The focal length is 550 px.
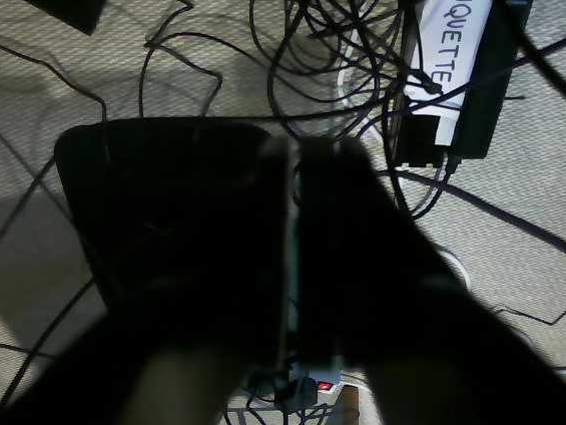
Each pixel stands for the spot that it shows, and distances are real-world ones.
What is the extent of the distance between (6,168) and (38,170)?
47 millimetres

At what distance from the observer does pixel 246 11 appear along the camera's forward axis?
628 millimetres

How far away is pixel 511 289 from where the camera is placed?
0.933m

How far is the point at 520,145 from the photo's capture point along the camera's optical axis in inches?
28.99

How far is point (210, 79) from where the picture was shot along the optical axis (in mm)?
688

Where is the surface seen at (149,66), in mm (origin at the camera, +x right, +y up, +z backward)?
(-165, 182, -687)

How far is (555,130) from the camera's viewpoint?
721 millimetres

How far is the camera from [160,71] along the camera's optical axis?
27.11 inches

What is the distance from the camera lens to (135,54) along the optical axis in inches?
26.81

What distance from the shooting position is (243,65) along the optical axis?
0.671 meters

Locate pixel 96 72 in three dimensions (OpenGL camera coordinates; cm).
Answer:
(-23.5, 17.7, -70.1)

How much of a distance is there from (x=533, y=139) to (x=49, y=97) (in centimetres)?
65.3
